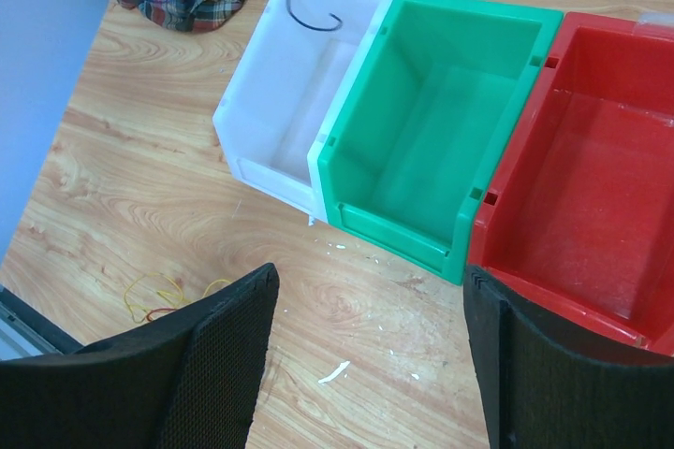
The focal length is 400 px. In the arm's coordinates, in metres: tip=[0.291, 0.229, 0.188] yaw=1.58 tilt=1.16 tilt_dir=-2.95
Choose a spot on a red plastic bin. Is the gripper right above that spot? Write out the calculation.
Red plastic bin: at (649, 136)
Spot straight below the gripper: (468, 302)
Error right in the picture ≈ 0.134 m
Error up in the picture ≈ 0.110 m
Picture right, in the arm's axes = (cos(yaw), sin(yaw)) = (cos(1.58), sin(1.58)) = (-0.009, 1.000)
Picture up, in the arm's axes = (-sin(yaw), cos(yaw)) = (-1.000, -0.009)
Move = error right × picture right + error up × picture up = 0.134 × (-0.009, 1.000) + 0.110 × (-1.000, -0.009) = (-0.111, 0.133) m
New position = tip + move = (0.291, 0.229) + (-0.111, 0.133) = (0.180, 0.362) m
Distance to move = √((-0.111)² + 0.133²) = 0.173 m
Lined up (within 0.02 m)? 0.173 ≥ 0.02, so no
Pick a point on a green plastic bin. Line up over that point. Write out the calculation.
Green plastic bin: at (459, 51)
Spot straight below the gripper: (468, 302)
Error right in the picture ≈ 0.010 m (as if seen from straight overhead; perspective puts the point's pixel left of the landing spot)
Error up in the picture ≈ 0.194 m
Picture right, in the arm's axes = (cos(yaw), sin(yaw)) = (cos(1.58), sin(1.58)) = (-0.009, 1.000)
Picture up, in the arm's axes = (-sin(yaw), cos(yaw)) = (-1.000, -0.009)
Move = error right × picture right + error up × picture up = 0.010 × (-0.009, 1.000) + 0.194 × (-1.000, -0.009) = (-0.194, 0.008) m
New position = tip + move = (0.291, 0.229) + (-0.194, 0.008) = (0.097, 0.237) m
Distance to move = √((-0.194)² + 0.008²) = 0.194 m
Lined up already (within 0.02 m)? 0.194 ≥ 0.02, so no
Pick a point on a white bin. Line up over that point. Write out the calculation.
White bin: at (296, 61)
Spot straight below the gripper: (468, 302)
Error right in the picture ≈ -0.144 m
Error up in the picture ≈ 0.226 m
Picture right, in the arm's axes = (cos(yaw), sin(yaw)) = (cos(1.58), sin(1.58)) = (-0.009, 1.000)
Picture up, in the arm's axes = (-sin(yaw), cos(yaw)) = (-1.000, -0.009)
Move = error right × picture right + error up × picture up = -0.144 × (-0.009, 1.000) + 0.226 × (-1.000, -0.009) = (-0.225, -0.146) m
New position = tip + move = (0.291, 0.229) + (-0.225, -0.146) = (0.066, 0.083) m
Distance to move = √((-0.225)² + (-0.146)²) = 0.268 m
Lined up already (within 0.02 m)? 0.268 ≥ 0.02, so no
